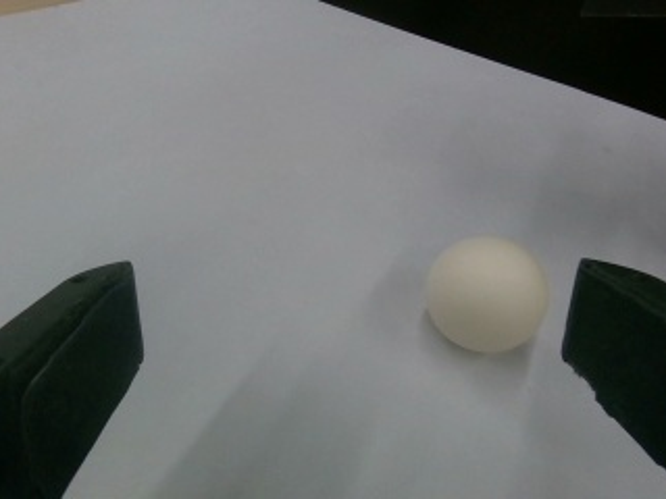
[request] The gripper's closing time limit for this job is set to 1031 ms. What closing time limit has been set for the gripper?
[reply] The gripper's closing time limit is set to 1031 ms.
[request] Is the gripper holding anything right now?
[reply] No, nothing is visibly held
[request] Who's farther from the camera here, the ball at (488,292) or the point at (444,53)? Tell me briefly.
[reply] The point at (444,53) lies farther out.
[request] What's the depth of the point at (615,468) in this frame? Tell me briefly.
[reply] Approximately 150 mm.
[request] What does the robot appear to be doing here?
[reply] It seems to be positioning its open gripper to pick something up from a pale surface.
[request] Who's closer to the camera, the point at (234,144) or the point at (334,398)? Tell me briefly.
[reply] the point at (334,398)
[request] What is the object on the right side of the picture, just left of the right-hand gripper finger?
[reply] A cream-coloured ball
